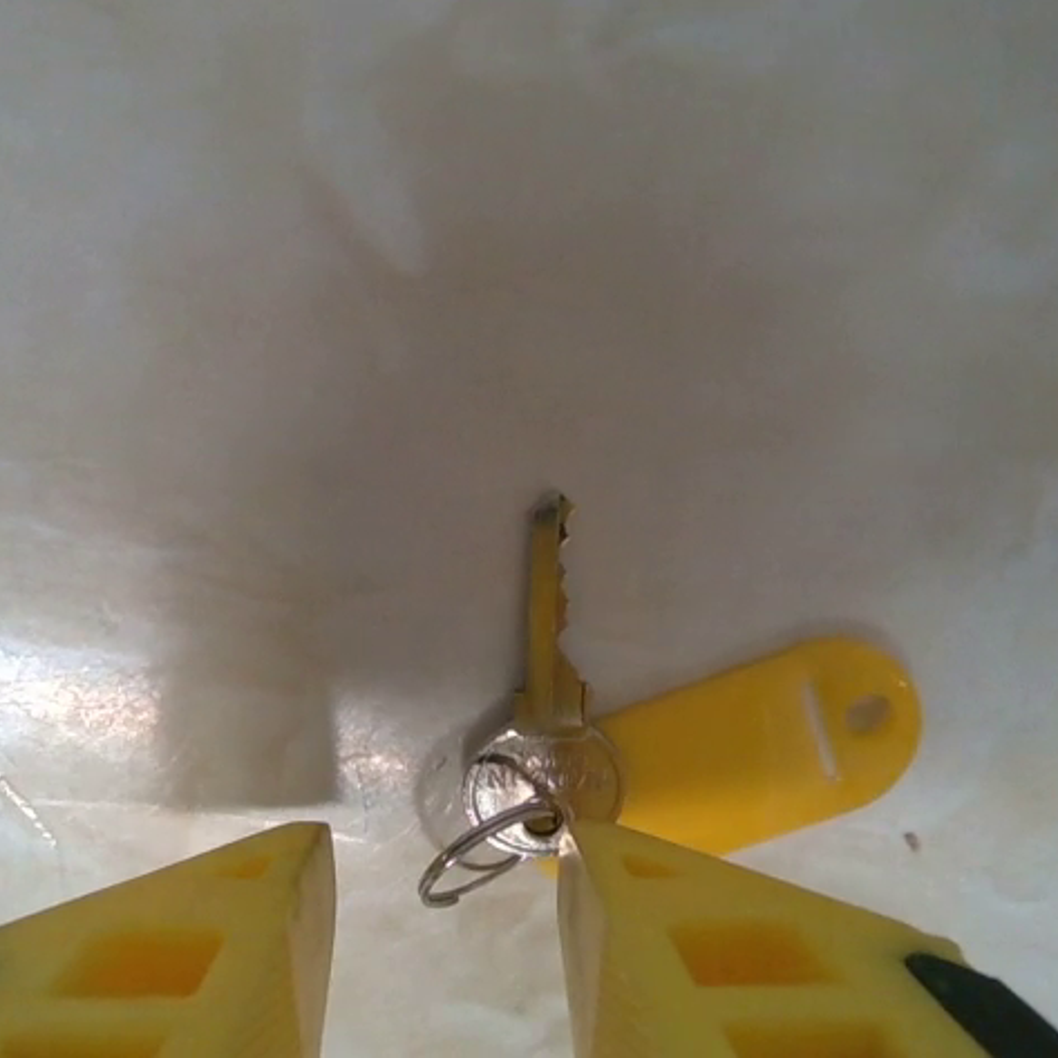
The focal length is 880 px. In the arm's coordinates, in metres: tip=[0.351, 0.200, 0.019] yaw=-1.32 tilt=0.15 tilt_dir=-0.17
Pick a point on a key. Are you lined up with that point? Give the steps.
Key: at (546, 634)
Going straight down, the gripper lands at: (442, 802)
Error right in the image ≈ 0.012 m
Error up in the image ≈ 0.022 m
Image right, in the arm's axes = (cos(yaw), sin(yaw)) = (cos(-1.32), sin(-1.32)) = (0.248, -0.969)
Image up, in the arm's axes = (-sin(yaw), cos(yaw)) = (0.969, 0.248)
Move = error right × image right + error up × image up = 0.012 × (0.248, -0.969) + 0.022 × (0.969, 0.248) = (0.024, -0.006) m
New position = tip + move = (0.351, 0.200) + (0.024, -0.006) = (0.375, 0.194) m
Distance to move = √(0.024² + (-0.006)²) = 0.025 m
Lined up (within 0.02 m)? 0.025 ≥ 0.02, so no
